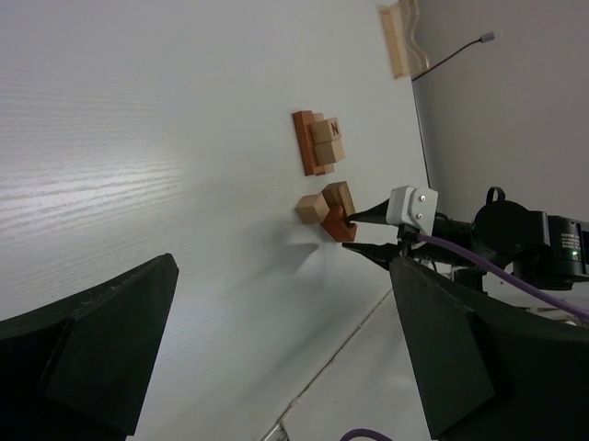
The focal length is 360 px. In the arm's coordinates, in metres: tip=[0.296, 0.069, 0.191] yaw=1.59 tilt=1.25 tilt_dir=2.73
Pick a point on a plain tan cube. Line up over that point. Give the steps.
Plain tan cube: pixel (311, 207)
Spot straight below the gripper: (90, 274)
Error right in the picture ≈ 0.261 m
Error up in the picture ≈ 0.091 m
Picture right, in the arm's axes = (cos(yaw), sin(yaw)) = (cos(1.59), sin(1.59)) = (-0.019, 1.000)
Picture up, in the arm's axes = (-sin(yaw), cos(yaw)) = (-1.000, -0.019)
Move = error right × picture right + error up × picture up = 0.261 × (-0.019, 1.000) + 0.091 × (-1.000, -0.019) = (-0.096, 0.259) m
Target = tip + move = (0.296, 0.069) + (-0.096, 0.259) = (0.200, 0.328) m
Length of the move = √((-0.096)² + 0.259²) = 0.276 m
Already lined up (within 0.02 m)? 0.276 ≥ 0.02, so no
